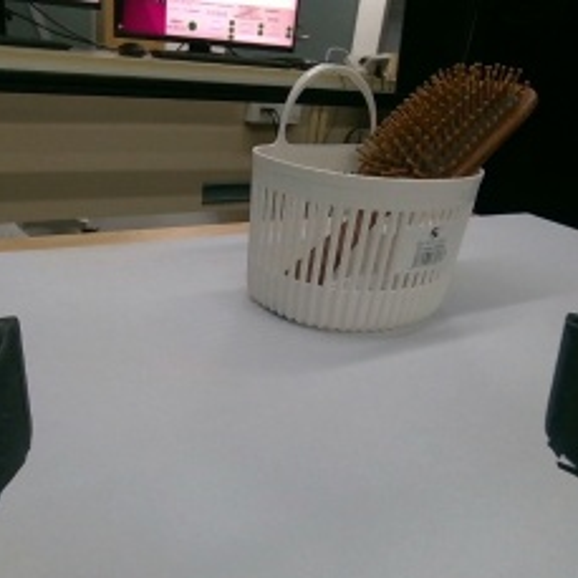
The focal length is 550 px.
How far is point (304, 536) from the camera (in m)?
0.201
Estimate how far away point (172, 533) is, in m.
0.197
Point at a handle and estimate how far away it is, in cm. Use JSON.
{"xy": [321, 69], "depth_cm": 38.2}
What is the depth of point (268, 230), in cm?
34.8
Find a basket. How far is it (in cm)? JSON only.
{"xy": [354, 233], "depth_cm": 32.0}
